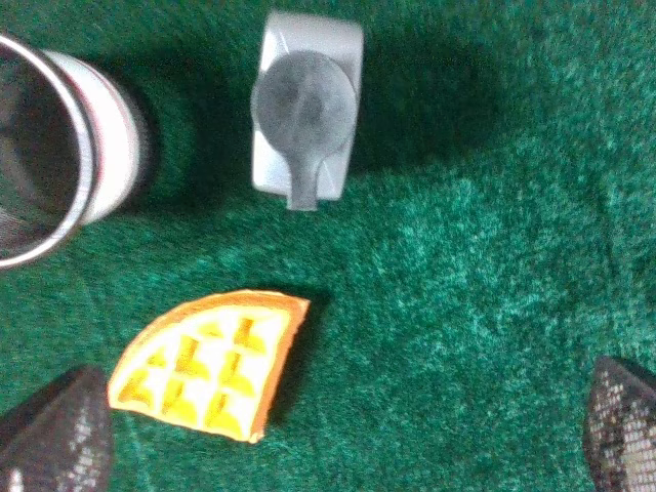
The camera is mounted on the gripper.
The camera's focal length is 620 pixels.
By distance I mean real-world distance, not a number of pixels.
dist the spot at pixel (418, 425) to the spot at pixel (421, 224): 12cm.
the spot at pixel (293, 377) depth estimate: 35cm.
the spot at pixel (368, 381) depth value: 35cm.
farther from lens, the spot at pixel (328, 195) or the spot at pixel (421, 224): The spot at pixel (421, 224).
